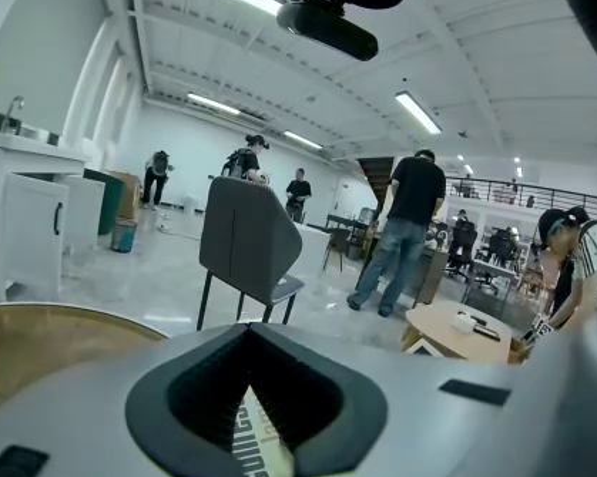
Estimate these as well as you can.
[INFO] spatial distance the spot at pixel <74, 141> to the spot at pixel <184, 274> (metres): 1.99
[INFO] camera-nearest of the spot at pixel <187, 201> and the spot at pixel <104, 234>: spot at pixel <104, 234>
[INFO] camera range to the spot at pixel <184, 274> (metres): 1.65
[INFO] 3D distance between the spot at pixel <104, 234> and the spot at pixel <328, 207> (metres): 4.58
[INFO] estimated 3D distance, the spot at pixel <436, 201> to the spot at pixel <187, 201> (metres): 4.58
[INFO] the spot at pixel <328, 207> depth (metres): 5.27
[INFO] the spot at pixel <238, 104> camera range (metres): 4.06
